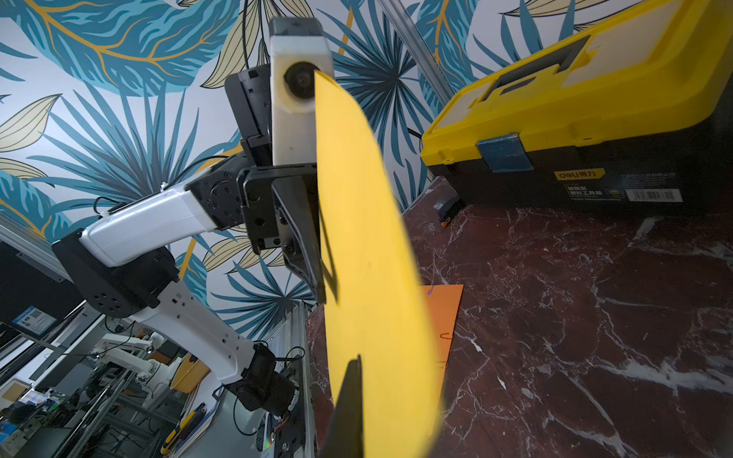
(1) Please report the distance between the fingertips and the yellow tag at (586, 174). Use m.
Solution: The Euclidean distance from the gripper fingertips to the yellow tag at (586, 174) is 0.376m.
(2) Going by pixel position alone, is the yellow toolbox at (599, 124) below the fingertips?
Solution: No.
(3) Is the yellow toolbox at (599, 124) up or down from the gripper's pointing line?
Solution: To aim directly at the yellow toolbox at (599, 124), the end effector must shift, in its own frame, up.
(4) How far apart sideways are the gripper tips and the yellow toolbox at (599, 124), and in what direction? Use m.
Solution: For the fingers to line up with the yellow toolbox at (599, 124), the hand should shift 0.240m right.
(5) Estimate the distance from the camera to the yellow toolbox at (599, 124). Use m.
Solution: The yellow toolbox at (599, 124) lies at roughly 0.260m from the camera.
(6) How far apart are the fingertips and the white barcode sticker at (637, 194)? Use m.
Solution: The white barcode sticker at (637, 194) lies roughly 0.389m from the fingertips.
